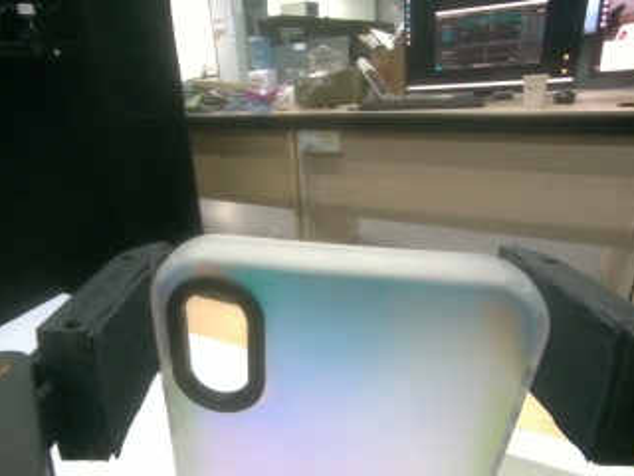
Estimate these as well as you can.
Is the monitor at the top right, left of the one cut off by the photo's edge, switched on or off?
Switched on
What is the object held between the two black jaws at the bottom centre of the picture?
A phone case
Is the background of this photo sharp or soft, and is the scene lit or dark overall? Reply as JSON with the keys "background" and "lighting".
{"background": "soft", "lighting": "lit"}
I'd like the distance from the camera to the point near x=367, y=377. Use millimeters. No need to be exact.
83 millimetres
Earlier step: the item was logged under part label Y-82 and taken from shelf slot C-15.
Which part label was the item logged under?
The item was logged under part label Y-82.
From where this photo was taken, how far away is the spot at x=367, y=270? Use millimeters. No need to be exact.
76 millimetres
